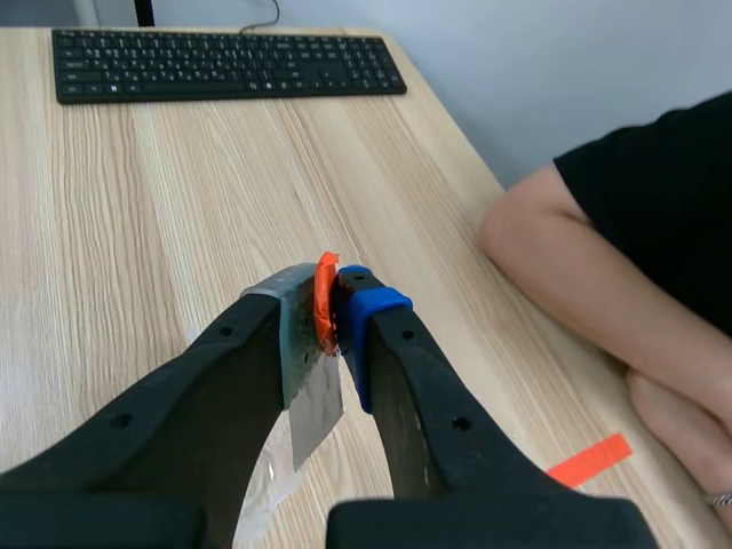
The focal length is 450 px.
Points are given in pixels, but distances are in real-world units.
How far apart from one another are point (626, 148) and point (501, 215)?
0.406 feet

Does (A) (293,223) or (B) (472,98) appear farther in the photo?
(B) (472,98)

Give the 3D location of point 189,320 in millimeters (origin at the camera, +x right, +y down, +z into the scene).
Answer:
(-152, 40, 369)

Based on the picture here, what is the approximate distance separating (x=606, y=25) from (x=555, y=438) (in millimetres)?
535

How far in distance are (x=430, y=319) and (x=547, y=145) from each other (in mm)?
460

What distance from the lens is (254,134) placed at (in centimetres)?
50.6

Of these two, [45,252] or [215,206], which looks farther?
[215,206]

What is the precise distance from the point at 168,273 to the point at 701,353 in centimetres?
45.3

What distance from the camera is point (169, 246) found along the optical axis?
40.3 centimetres

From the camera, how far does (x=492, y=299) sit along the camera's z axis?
455mm

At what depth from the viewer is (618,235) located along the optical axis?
400mm

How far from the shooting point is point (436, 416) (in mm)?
67

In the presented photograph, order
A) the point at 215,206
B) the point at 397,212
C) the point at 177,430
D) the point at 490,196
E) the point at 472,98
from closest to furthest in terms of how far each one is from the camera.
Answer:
the point at 177,430, the point at 215,206, the point at 397,212, the point at 490,196, the point at 472,98

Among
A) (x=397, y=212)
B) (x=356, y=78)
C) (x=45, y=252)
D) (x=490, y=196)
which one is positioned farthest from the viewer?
(x=356, y=78)

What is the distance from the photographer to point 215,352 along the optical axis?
81 mm

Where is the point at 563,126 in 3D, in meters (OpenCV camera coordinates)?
(0.299, -0.230, 0.701)

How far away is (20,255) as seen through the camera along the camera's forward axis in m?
0.366

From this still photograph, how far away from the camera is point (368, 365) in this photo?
0.343ft

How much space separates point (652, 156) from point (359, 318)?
38.8 cm

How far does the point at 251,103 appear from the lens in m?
0.533

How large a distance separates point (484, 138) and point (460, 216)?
12.34 inches

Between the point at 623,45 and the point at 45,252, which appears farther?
the point at 623,45

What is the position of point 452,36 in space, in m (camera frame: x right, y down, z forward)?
(0.117, -0.350, 0.659)
